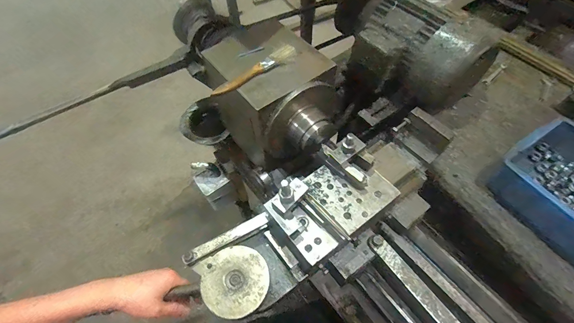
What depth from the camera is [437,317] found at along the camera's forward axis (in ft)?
1.343

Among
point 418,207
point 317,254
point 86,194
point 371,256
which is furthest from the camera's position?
point 86,194

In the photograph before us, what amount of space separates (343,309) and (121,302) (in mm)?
400

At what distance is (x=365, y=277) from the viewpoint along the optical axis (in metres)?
0.469

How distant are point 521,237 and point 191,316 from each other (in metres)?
1.207

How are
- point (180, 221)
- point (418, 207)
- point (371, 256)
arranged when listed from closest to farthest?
point (371, 256) < point (418, 207) < point (180, 221)

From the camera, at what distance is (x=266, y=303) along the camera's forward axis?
0.436 meters

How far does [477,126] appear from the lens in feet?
2.191

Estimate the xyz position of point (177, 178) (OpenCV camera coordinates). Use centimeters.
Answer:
(-60.6, 9.3, 160.0)

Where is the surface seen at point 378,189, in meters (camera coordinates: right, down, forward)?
(0.144, 0.044, 0.469)

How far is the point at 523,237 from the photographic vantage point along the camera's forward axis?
0.511m

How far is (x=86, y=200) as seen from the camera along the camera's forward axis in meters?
1.712

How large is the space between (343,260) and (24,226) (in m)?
2.054

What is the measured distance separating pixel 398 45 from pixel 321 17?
0.230 m

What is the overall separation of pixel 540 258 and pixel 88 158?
2.110 meters

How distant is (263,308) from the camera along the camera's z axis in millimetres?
435

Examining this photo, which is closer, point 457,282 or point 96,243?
point 457,282

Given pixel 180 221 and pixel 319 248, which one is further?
pixel 180 221

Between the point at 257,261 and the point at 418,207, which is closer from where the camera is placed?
the point at 257,261

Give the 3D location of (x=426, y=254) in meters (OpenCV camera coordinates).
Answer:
(0.230, 0.154, 0.490)

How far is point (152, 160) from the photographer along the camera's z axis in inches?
68.15

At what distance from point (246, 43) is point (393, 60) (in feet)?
0.962

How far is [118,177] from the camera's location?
172.1 centimetres
